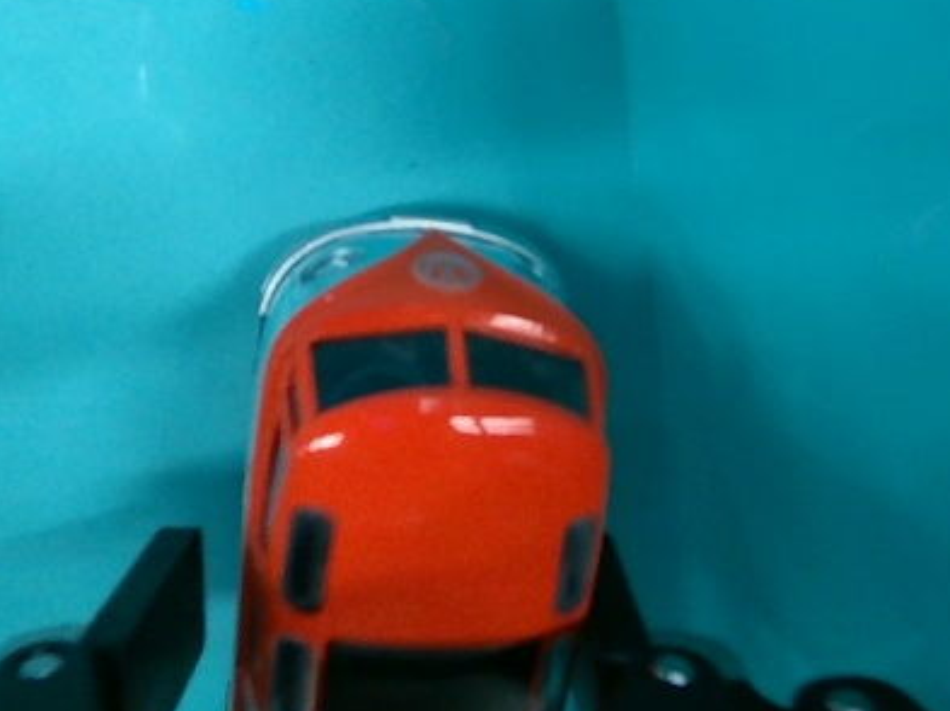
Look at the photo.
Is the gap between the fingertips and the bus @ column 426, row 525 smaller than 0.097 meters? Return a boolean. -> True
